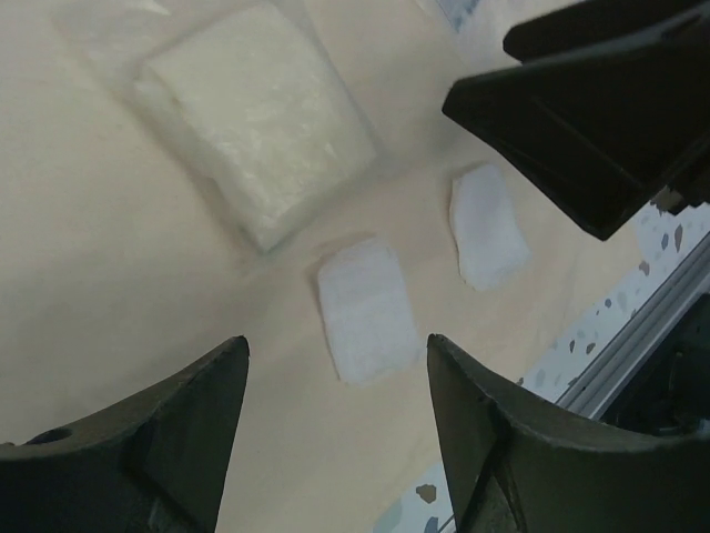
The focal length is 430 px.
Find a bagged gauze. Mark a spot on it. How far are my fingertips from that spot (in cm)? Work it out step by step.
Where the fingertips would meet: at (338, 341), depth ≈ 14.8 cm
Bagged gauze: at (245, 99), depth ≈ 17.6 cm
Forward = object depth − fingertip depth = 17.6 − 14.8 = 2.8 cm
Right of the fingertips ≈ -4.0 cm
Down from the fingertips ≈ -9.4 cm
Total distance = √(forward² + right² + down²) = √(2.8² + (-4.0)² + (-9.4)²) = 10.6 cm
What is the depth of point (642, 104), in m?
0.133
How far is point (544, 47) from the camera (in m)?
0.210
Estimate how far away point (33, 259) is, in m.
0.160
